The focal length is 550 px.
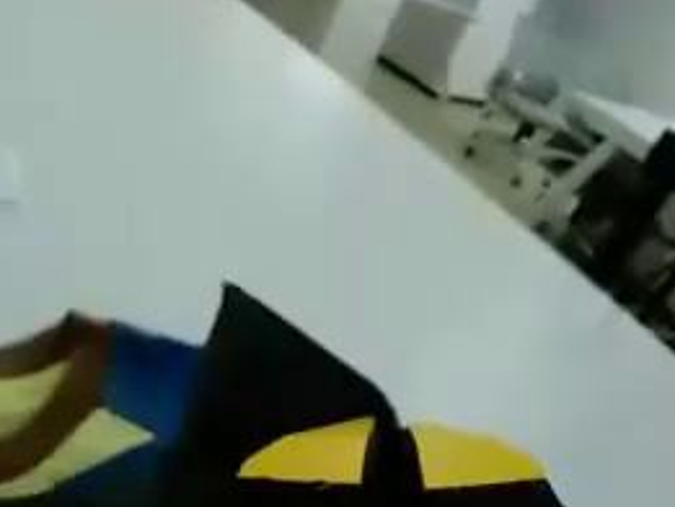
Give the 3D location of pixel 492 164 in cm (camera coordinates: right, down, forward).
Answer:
(88.4, -50.4, 302.3)

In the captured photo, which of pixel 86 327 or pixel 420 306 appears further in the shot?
pixel 420 306

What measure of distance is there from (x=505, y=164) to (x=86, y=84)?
286.9 centimetres

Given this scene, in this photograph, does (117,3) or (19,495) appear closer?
(19,495)

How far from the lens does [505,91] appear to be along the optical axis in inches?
116.28

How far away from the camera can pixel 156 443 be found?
0.198m

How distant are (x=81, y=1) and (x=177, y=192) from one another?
420 millimetres

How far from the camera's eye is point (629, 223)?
24.61 inches

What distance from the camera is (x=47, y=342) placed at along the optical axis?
21.1cm

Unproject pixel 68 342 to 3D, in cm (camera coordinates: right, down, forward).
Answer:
(-11.5, 4.0, 21.4)

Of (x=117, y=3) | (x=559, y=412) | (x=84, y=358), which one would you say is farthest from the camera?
(x=117, y=3)

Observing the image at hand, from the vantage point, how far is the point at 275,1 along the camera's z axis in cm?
291.7

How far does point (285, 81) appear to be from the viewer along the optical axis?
0.603 meters

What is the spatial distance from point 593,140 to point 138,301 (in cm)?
214.9

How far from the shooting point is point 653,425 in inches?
12.64

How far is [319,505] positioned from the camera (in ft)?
0.277

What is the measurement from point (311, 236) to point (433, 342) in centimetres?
10.8

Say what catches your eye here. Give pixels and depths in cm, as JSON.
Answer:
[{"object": "dark sleeve", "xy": [275, 386], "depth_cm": 14.8}]
